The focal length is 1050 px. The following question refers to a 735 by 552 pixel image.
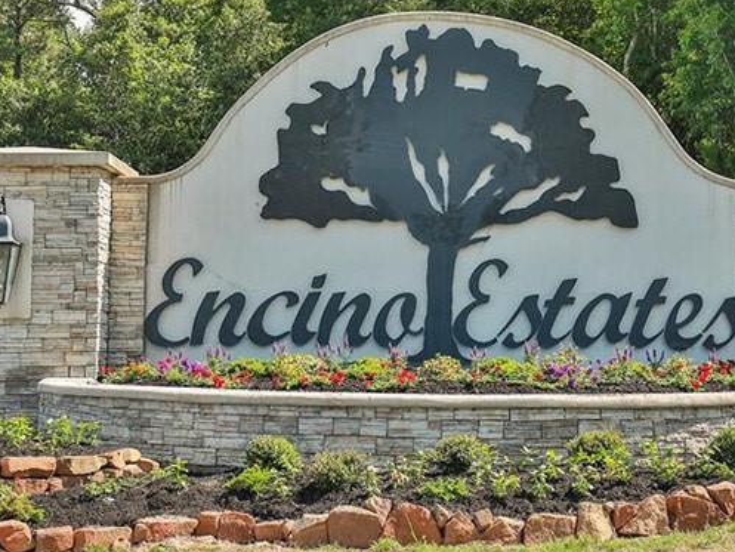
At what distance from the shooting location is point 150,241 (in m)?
10.0

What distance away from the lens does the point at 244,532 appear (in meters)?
6.17

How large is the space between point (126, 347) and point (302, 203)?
83.3 inches

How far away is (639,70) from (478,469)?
55.2 ft

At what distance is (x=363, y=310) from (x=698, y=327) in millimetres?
3191

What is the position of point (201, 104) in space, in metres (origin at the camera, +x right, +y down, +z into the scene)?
(-3.17, -3.29, 20.38)

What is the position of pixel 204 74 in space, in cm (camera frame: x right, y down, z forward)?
(-321, -398, 2101)

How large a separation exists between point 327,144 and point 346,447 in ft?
11.4

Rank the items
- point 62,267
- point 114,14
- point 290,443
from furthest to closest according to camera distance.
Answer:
point 114,14 > point 62,267 > point 290,443

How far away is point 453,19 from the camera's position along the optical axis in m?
10.1

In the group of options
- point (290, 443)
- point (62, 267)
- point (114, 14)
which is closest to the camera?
point (290, 443)

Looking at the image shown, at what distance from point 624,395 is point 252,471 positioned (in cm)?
285

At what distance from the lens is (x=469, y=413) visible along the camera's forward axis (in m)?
7.67

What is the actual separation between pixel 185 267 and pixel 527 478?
4460mm

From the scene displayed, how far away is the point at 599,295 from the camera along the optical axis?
9847mm

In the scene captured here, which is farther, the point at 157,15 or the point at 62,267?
the point at 157,15

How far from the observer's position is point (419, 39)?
1012 cm

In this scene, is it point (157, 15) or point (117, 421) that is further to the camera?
point (157, 15)

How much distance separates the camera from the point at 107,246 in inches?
388

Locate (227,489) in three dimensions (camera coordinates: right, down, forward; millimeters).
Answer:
(-891, 1357, 6734)

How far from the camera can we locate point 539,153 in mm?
10003

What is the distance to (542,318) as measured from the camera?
388 inches
